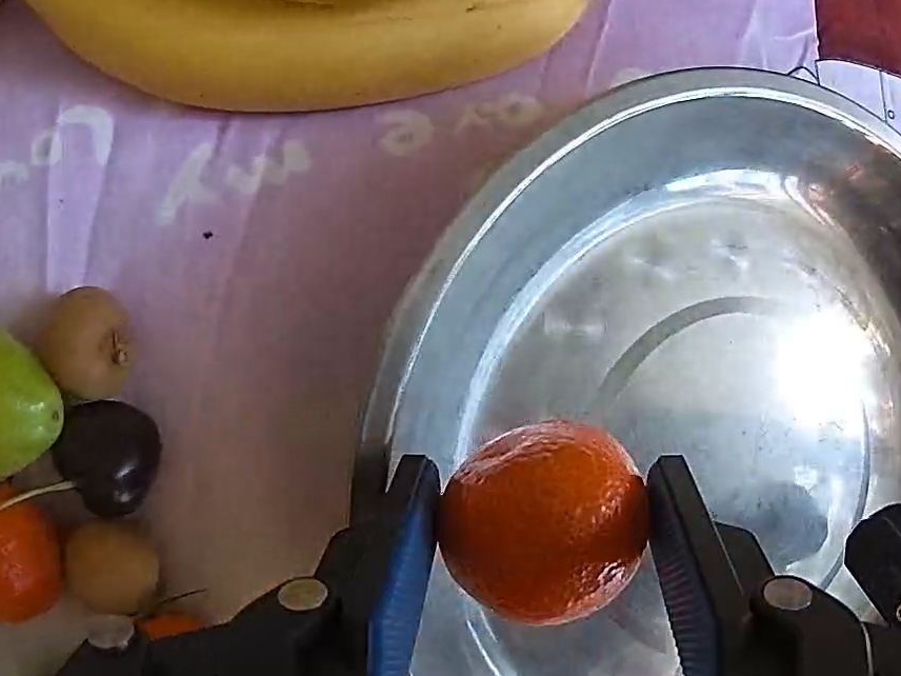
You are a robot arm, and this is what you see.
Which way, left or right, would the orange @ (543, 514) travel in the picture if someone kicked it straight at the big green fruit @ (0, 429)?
Left.
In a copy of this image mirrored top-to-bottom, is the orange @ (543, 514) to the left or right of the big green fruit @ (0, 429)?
Right.
